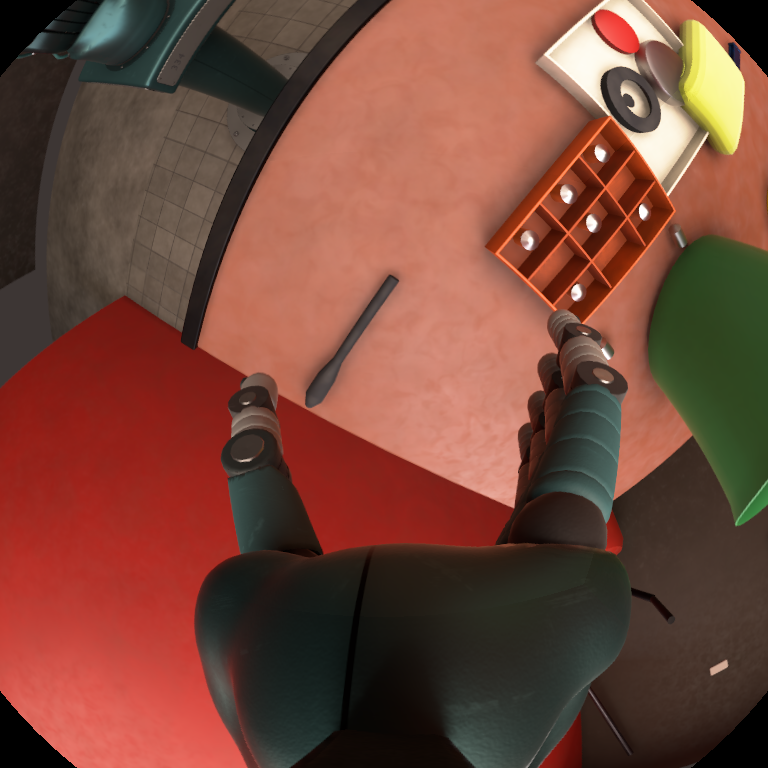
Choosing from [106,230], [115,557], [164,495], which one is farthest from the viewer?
[106,230]

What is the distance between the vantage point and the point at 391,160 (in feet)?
0.809

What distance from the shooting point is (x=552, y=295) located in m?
0.289

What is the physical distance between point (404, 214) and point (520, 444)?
0.257m

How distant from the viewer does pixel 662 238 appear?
0.786 feet

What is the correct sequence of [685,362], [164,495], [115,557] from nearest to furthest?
[685,362] → [115,557] → [164,495]

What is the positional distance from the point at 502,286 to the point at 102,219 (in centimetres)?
200.0

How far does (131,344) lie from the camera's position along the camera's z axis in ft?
3.539

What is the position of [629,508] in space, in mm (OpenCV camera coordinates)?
(1815, 920, 1522)

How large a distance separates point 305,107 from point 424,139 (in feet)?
0.440

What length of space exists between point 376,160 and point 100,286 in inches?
79.71

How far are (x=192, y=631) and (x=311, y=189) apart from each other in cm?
113.5

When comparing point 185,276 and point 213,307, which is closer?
point 213,307

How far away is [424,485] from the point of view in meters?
1.655

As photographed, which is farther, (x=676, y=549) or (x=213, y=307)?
(x=676, y=549)

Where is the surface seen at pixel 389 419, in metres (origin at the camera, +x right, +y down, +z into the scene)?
(0.008, 0.054, 0.448)

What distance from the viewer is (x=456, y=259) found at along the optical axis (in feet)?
1.002

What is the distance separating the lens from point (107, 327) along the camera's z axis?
1.023m

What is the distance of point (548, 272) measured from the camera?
11.67 inches

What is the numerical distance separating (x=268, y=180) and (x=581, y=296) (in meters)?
0.379

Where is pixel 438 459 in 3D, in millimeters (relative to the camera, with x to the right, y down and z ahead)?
(94, 130, 494)

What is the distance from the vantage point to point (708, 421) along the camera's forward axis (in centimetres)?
19.6

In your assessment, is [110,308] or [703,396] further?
[110,308]
